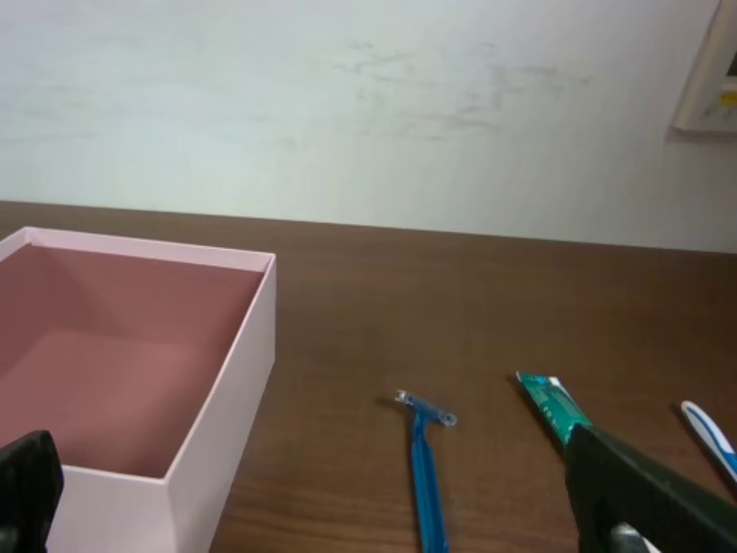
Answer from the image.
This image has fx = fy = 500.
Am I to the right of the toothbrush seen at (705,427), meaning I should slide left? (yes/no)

No.

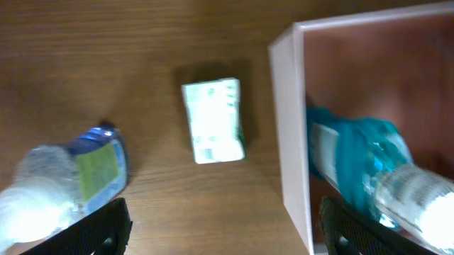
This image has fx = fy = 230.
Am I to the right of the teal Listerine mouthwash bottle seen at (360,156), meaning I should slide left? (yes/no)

No.

